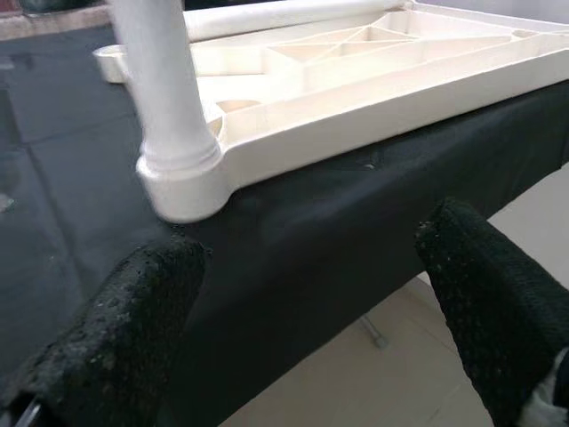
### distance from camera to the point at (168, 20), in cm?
approximately 16.5 cm

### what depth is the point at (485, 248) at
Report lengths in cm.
approximately 7.4 cm

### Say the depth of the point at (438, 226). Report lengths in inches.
approximately 3.6 in

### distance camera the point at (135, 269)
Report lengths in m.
approximately 0.073 m

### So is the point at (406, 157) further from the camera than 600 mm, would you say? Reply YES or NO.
NO

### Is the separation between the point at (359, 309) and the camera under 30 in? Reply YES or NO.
YES

